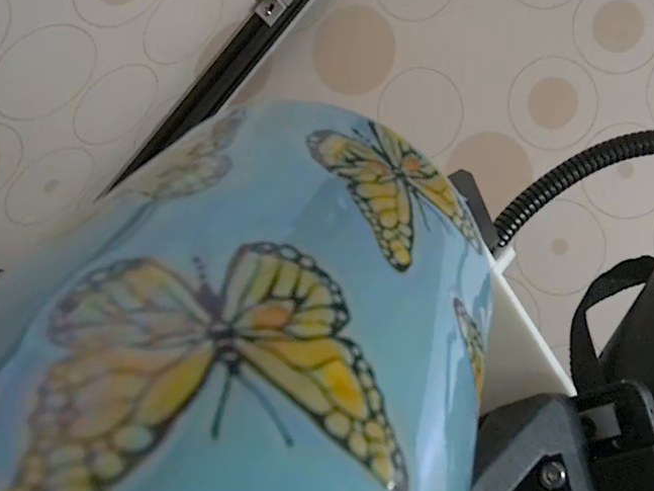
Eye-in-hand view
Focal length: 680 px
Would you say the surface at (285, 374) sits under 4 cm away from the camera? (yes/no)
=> no
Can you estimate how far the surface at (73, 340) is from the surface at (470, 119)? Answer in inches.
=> Close to 29.6 in.
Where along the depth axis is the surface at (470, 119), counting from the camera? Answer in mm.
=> 791 mm from the camera.
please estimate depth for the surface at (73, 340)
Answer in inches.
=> The camera is 3.3 in from the surface at (73, 340).
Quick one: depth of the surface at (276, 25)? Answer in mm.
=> It's about 838 mm away.
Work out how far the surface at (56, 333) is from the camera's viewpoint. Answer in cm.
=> I'd estimate 8.4 cm.
